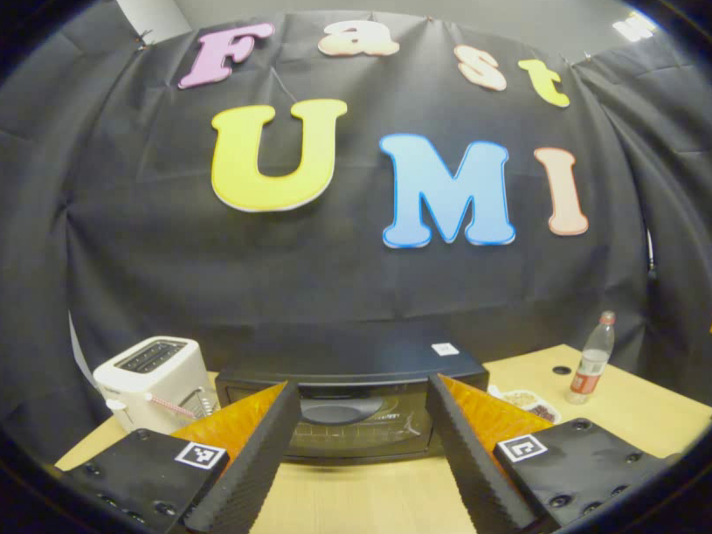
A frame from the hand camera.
the surface at 367,72 z distance from camera = 65.4 centimeters
Euclidean distance the white toaster at 151,379 to the electric oven at 353,405 = 30.0 centimeters
Euclidean the surface at 273,297–the surface at 367,72 = 79.3 centimeters
